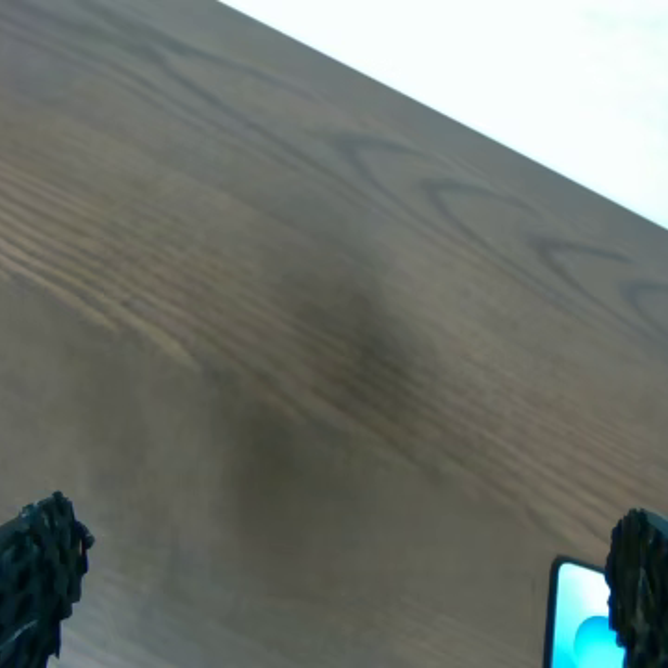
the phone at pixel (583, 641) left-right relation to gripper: Right
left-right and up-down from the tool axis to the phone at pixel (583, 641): Right 0.152 m, then down 0.271 m
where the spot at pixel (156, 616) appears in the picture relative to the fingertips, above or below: Below
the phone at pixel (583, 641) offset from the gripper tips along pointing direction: 0.186 m
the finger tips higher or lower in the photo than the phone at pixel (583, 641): Higher
